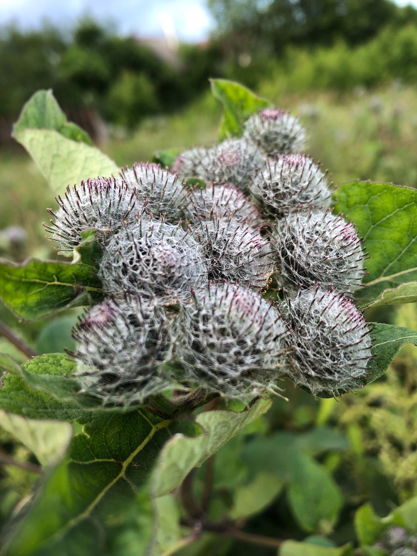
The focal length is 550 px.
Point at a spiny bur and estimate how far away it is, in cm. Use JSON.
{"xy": [232, 342], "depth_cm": 11.6}
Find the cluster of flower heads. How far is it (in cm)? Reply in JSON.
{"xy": [220, 273], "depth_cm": 13.6}
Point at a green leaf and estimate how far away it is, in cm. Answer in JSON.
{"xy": [200, 445], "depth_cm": 10.8}
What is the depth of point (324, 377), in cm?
12.4
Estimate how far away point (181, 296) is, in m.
0.12
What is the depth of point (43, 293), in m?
0.12
